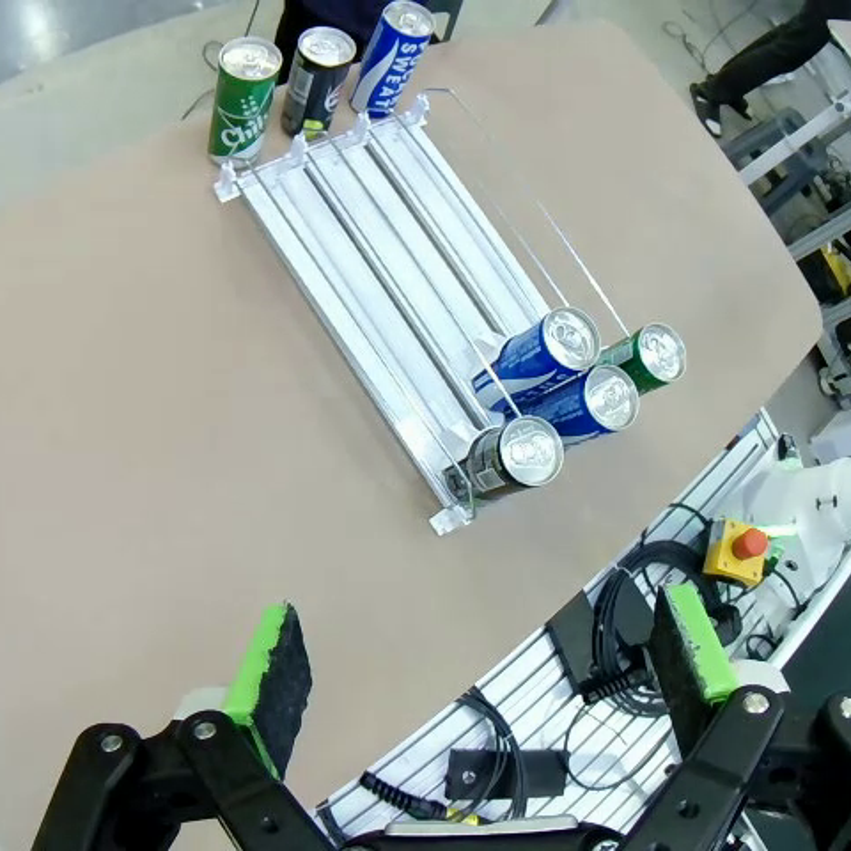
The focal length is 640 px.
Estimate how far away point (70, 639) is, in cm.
42.8
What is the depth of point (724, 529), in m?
0.795
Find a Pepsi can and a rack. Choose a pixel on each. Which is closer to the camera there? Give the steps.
Pepsi can: pixel (546, 355), depth: about 47.4 cm
Rack: pixel (413, 282), depth: about 59.5 cm
Comparison: 47.4 < 59.5
Closer: Pepsi can
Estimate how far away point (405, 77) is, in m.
0.575
